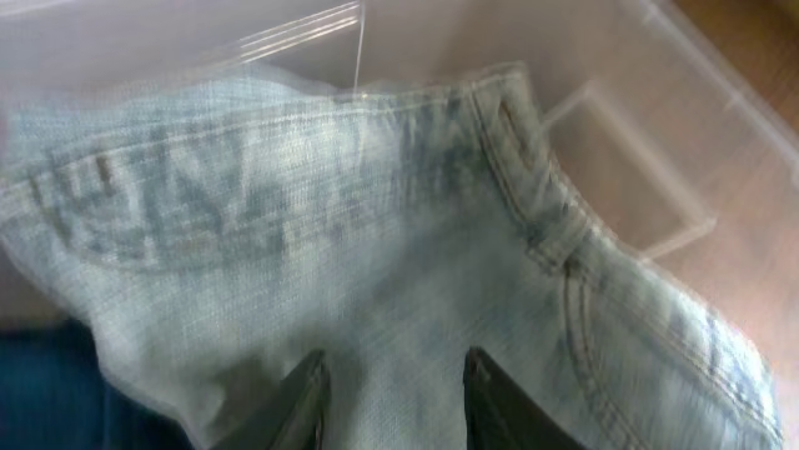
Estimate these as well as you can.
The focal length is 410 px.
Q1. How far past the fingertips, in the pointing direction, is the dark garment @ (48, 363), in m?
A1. 0.026 meters

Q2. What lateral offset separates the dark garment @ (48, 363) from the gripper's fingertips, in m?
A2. 0.113 meters left

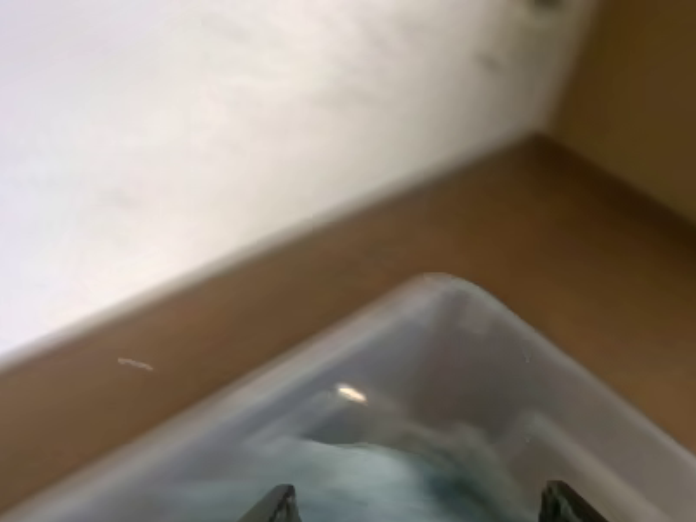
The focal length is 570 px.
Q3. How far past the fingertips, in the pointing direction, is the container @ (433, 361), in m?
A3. 0.256 meters

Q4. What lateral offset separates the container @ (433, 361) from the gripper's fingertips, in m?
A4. 0.005 meters right

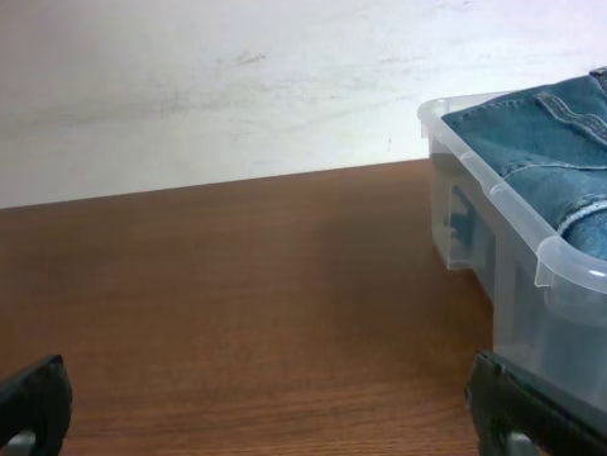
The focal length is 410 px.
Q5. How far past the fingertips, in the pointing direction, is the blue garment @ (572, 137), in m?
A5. 0.211 meters

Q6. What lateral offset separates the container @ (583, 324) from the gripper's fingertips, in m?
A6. 0.144 meters right

